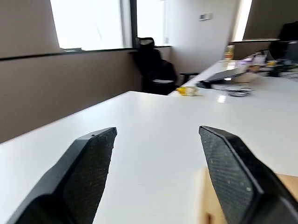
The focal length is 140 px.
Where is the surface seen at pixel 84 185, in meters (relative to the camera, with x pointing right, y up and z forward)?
(-0.030, -0.027, 0.061)

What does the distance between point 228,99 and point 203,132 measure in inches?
24.86

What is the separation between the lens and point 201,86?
2.686 feet

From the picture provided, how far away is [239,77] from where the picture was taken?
888 millimetres

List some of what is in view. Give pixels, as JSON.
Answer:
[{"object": "dark chair", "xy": [156, 70]}]

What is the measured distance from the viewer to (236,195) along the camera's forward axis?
0.191 ft

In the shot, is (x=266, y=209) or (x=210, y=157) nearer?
(x=266, y=209)

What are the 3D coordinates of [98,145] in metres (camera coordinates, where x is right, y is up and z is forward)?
(-0.029, -0.012, 0.073)

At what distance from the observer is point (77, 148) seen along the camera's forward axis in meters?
0.066

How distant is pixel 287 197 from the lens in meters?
0.043

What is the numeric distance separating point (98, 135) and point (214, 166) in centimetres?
6.6

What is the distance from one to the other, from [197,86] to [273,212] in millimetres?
856

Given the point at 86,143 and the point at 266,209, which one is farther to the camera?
the point at 86,143

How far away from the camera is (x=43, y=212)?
1.83 inches

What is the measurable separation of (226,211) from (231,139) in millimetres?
34

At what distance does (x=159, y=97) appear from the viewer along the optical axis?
681 mm

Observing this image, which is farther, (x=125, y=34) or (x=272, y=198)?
(x=125, y=34)

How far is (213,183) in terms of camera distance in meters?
0.079
